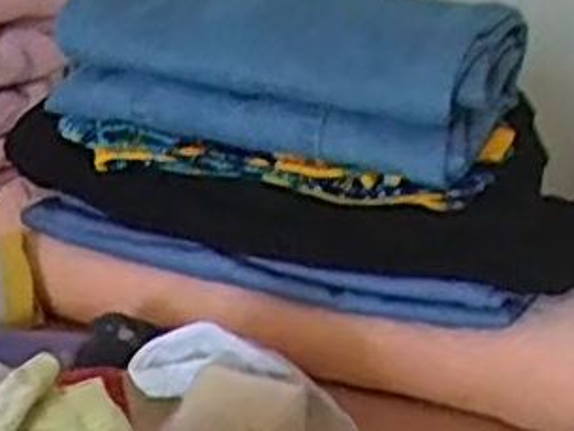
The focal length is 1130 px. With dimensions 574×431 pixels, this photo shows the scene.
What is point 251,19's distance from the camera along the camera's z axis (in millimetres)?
592

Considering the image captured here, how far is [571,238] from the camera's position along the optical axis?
0.633 meters

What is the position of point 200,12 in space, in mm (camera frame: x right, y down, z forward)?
(-45, -106, 589)

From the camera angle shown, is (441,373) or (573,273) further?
(573,273)

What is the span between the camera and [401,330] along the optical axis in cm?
56.7

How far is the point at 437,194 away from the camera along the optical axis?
0.570 metres

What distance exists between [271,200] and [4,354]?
0.161 m

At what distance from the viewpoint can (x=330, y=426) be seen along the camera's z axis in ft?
1.639

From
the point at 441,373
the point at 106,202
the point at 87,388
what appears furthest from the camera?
the point at 106,202

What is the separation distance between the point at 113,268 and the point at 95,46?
0.119 meters

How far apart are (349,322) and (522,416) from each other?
0.309ft

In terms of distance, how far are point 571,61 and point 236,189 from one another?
2.559 feet

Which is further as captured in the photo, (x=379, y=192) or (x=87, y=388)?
(x=379, y=192)

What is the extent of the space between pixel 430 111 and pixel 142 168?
0.160 metres

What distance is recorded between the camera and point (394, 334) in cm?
56.8

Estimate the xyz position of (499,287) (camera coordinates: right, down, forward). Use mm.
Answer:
(104, 35, 564)

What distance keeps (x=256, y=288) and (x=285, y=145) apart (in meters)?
0.075

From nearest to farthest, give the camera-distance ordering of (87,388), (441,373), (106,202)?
(87,388) < (441,373) < (106,202)

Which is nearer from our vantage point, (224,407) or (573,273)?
(224,407)

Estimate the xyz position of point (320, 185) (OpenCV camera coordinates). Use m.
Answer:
(0.017, -0.016, 0.591)

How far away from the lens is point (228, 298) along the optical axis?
0.587 m

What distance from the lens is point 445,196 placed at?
1.870 feet

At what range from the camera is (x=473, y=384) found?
0.559 metres
